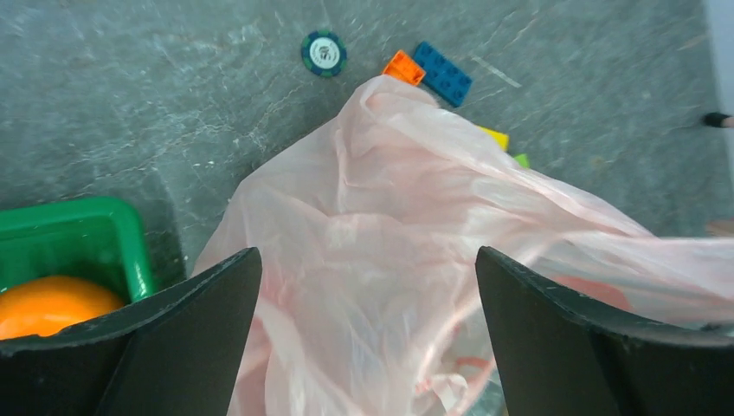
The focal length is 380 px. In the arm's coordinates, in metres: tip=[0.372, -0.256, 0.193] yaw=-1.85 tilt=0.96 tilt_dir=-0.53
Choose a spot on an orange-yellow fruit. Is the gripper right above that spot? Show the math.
Orange-yellow fruit: at (52, 302)
Where the gripper would land: (320, 243)
Offset right in the image ~ -0.153 m
Offset up in the image ~ -0.033 m
Image right, in the arm's axes = (cos(yaw), sin(yaw)) = (cos(-1.85), sin(-1.85)) = (-0.276, -0.961)
Image up, in the arm's axes = (-sin(yaw), cos(yaw)) = (0.961, -0.276)
Move = offset right * image right + offset up * image up = -0.153 * (-0.276, -0.961) + (-0.033) * (0.961, -0.276) = (0.011, 0.156) m
New position = tip + move = (0.372, -0.256) + (0.011, 0.156) = (0.383, -0.100) m
Length of the move = sqrt(0.011**2 + 0.156**2) = 0.156 m
Lined up (within 0.02 m)? 0.156 >= 0.02, so no
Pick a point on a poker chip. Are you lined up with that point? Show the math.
Poker chip: at (322, 47)
Where the gripper would land: (320, 243)
Offset right in the image ~ 0.016 m
Offset up in the image ~ 0.165 m
Image right, in the arm's axes = (cos(yaw), sin(yaw)) = (cos(-1.85), sin(-1.85)) = (-0.276, -0.961)
Image up, in the arm's axes = (-sin(yaw), cos(yaw)) = (0.961, -0.276)
Move = offset right * image right + offset up * image up = 0.016 * (-0.276, -0.961) + 0.165 * (0.961, -0.276) = (0.154, -0.061) m
New position = tip + move = (0.372, -0.256) + (0.154, -0.061) = (0.526, -0.317) m
Length of the move = sqrt(0.154**2 + (-0.061)**2) = 0.166 m
Lined up (within 0.02 m)? 0.166 >= 0.02, so no
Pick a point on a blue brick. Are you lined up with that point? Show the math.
Blue brick: at (447, 80)
Where the gripper would land: (320, 243)
Offset right in the image ~ 0.136 m
Offset up in the image ~ 0.147 m
Image right, in the arm's axes = (cos(yaw), sin(yaw)) = (cos(-1.85), sin(-1.85)) = (-0.276, -0.961)
Image up, in the arm's axes = (-sin(yaw), cos(yaw)) = (0.961, -0.276)
Move = offset right * image right + offset up * image up = 0.136 * (-0.276, -0.961) + 0.147 * (0.961, -0.276) = (0.104, -0.171) m
New position = tip + move = (0.372, -0.256) + (0.104, -0.171) = (0.476, -0.427) m
Length of the move = sqrt(0.104**2 + (-0.171)**2) = 0.200 m
Lined up (within 0.02 m)? 0.200 >= 0.02, so no
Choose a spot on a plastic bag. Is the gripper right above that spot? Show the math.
Plastic bag: at (368, 212)
Where the gripper would land: (320, 243)
Offset right in the image ~ 0.034 m
Offset up in the image ~ 0.019 m
Image right, in the arm's axes = (cos(yaw), sin(yaw)) = (cos(-1.85), sin(-1.85)) = (-0.276, -0.961)
Image up, in the arm's axes = (-sin(yaw), cos(yaw)) = (0.961, -0.276)
Move = offset right * image right + offset up * image up = 0.034 * (-0.276, -0.961) + 0.019 * (0.961, -0.276) = (0.009, -0.038) m
New position = tip + move = (0.372, -0.256) + (0.009, -0.038) = (0.381, -0.294) m
Length of the move = sqrt(0.009**2 + (-0.038)**2) = 0.039 m
Lined up (within 0.02 m)? 0.039 >= 0.02, so no
